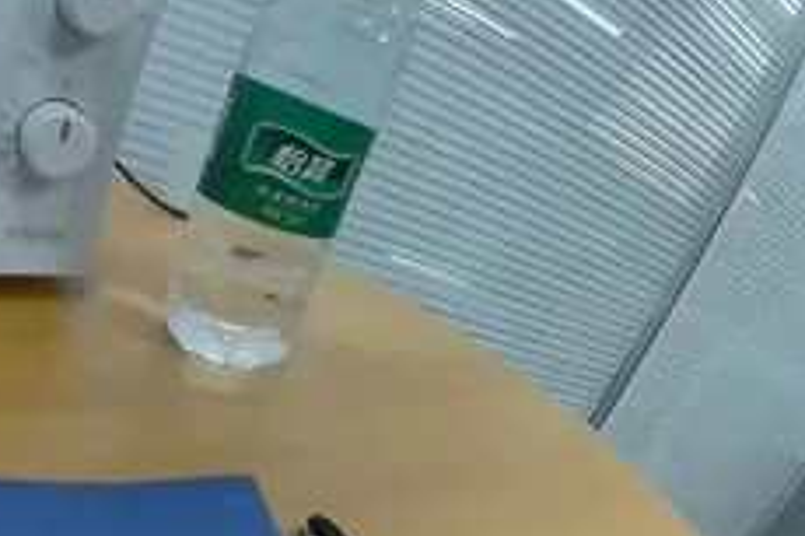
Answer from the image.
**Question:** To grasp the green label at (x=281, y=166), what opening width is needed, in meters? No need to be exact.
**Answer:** 0.08

